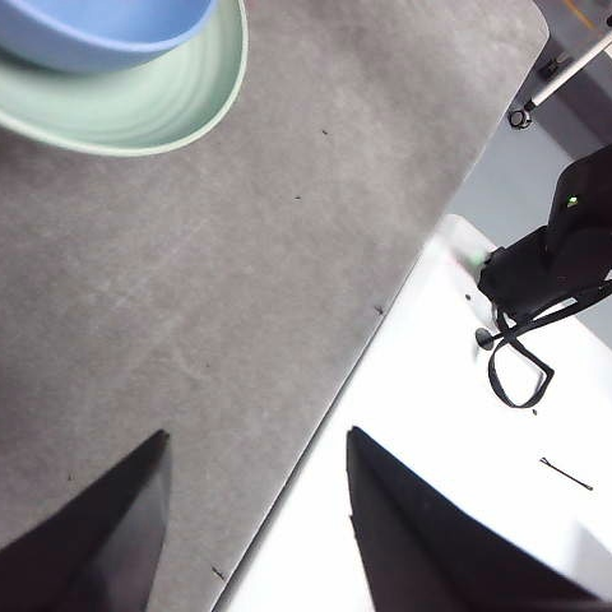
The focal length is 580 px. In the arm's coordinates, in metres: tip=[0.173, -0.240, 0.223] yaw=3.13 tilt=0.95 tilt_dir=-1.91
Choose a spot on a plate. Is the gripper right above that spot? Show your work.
Plate: at (137, 107)
Where the gripper would land: (96, 556)
Error right in the image ≈ -0.022 m (measured parallel to the ground, though from here the point appears right of the landing spot)
Error up in the image ≈ 0.222 m
Image right, in the arm's axes = (cos(yaw), sin(yaw)) = (cos(3.13), sin(3.13)) = (-1.000, 0.012)
Image up, in the arm's axes = (-sin(yaw), cos(yaw)) = (-0.012, -1.000)
Move = error right × image right + error up × image up = -0.022 × (-1.000, 0.012) + 0.222 × (-0.012, -1.000) = (0.019, -0.222) m
Goal = tip + move = (0.173, -0.240) + (0.019, -0.222) = (0.192, -0.462) m
Distance to move = √(0.019² + (-0.222)²) = 0.223 m
Lined up (within 0.02 m)? 0.223 ≥ 0.02, so no
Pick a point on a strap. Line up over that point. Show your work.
Strap: at (499, 374)
Where the gripper would land: (96, 556)
Error right in the image ≈ 0.302 m
Error up in the image ≈ 0.150 m
Image right, in the arm's axes = (cos(yaw), sin(yaw)) = (cos(3.13), sin(3.13)) = (-1.000, 0.012)
Image up, in the arm's axes = (-sin(yaw), cos(yaw)) = (-0.012, -1.000)
Move = error right × image right + error up × image up = 0.302 × (-1.000, 0.012) + 0.150 × (-0.012, -1.000) = (-0.304, -0.146) m
Goal = tip + move = (0.173, -0.240) + (-0.304, -0.146) = (-0.131, -0.386) m
Distance to move = √((-0.304)² + (-0.146)²) = 0.337 m
Lined up before the move (within 0.02 m)? 0.337 ≥ 0.02, so no
